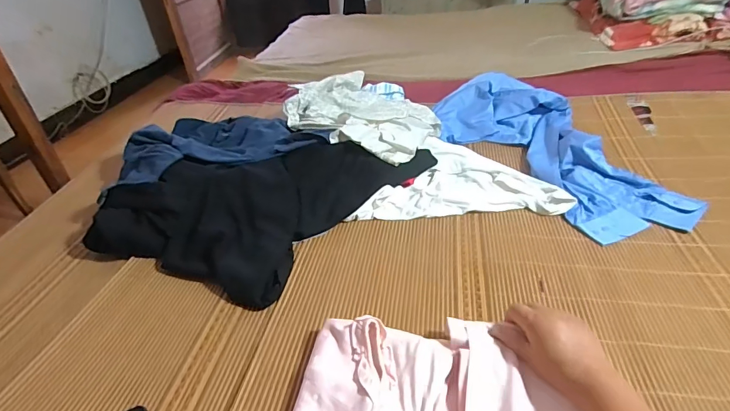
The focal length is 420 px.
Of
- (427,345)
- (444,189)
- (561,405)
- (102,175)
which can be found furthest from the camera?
(102,175)

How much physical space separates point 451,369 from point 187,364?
1.105ft

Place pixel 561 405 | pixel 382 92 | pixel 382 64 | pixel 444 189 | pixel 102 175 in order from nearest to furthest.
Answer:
pixel 561 405 < pixel 444 189 < pixel 102 175 < pixel 382 92 < pixel 382 64

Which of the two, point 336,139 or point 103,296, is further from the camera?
point 336,139

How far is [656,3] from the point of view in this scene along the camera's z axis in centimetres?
147.5

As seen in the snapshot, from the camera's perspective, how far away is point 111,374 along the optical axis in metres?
0.557

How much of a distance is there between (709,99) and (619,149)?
317 millimetres

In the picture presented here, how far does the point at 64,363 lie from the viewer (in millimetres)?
571

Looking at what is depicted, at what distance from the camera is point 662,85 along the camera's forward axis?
118.4cm

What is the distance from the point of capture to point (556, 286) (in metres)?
0.633

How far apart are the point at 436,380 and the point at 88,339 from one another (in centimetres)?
47.7

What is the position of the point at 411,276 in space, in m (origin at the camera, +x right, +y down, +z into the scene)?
(0.074, 0.112, 0.680)

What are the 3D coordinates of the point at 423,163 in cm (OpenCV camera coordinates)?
(12.1, -8.8, 87.3)

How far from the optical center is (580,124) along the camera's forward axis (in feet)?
3.429

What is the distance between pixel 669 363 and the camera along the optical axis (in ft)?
1.735

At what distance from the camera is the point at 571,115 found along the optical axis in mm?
1046

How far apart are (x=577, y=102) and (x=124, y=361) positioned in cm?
113.1

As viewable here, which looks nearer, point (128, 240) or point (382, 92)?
point (128, 240)

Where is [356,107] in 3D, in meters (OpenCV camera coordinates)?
(-0.022, -0.266, 1.132)

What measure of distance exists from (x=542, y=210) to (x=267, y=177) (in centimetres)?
52.4

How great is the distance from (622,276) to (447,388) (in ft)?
1.149

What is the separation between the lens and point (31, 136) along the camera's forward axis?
140.8 cm

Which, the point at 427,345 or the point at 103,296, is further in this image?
the point at 103,296
